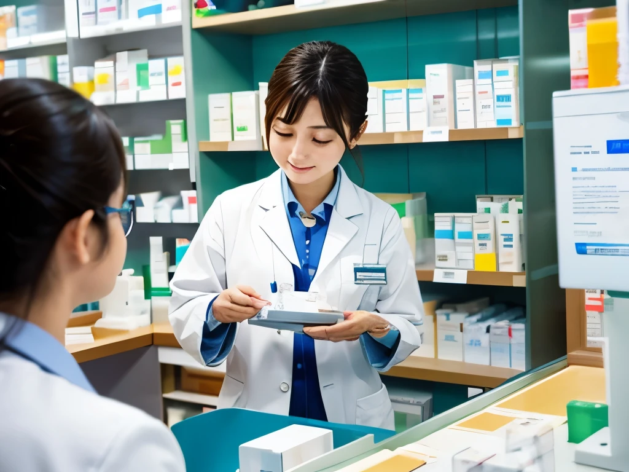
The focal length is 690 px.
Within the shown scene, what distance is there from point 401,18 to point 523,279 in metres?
1.52

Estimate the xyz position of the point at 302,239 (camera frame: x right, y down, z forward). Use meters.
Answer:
(-0.04, 0.01, 2.08)

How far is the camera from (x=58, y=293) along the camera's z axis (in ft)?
2.56

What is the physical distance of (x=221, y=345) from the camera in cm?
197

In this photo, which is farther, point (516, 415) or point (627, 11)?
point (516, 415)

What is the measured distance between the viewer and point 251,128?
11.6ft

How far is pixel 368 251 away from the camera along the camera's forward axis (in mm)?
2047

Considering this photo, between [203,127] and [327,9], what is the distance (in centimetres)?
92

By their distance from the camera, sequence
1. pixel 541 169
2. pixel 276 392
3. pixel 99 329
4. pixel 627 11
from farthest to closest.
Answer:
1. pixel 99 329
2. pixel 541 169
3. pixel 276 392
4. pixel 627 11

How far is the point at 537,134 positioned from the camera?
2.82m

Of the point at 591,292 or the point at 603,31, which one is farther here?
the point at 591,292

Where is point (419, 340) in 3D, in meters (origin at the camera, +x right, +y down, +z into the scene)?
(0.30, 0.30, 1.96)

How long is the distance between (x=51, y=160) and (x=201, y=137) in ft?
9.90

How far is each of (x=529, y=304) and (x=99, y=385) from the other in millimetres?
2216

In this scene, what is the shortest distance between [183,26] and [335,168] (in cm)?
184

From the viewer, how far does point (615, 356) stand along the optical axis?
147 centimetres

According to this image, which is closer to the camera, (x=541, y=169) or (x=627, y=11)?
(x=627, y=11)

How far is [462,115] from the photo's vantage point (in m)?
2.94

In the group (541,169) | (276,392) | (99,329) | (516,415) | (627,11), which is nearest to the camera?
(627,11)

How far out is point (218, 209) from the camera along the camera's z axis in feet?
6.74

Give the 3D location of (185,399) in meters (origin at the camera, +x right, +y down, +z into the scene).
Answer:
(-0.67, 0.85, 3.58)

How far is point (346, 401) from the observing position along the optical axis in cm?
197

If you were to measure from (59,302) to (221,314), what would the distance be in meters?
1.08
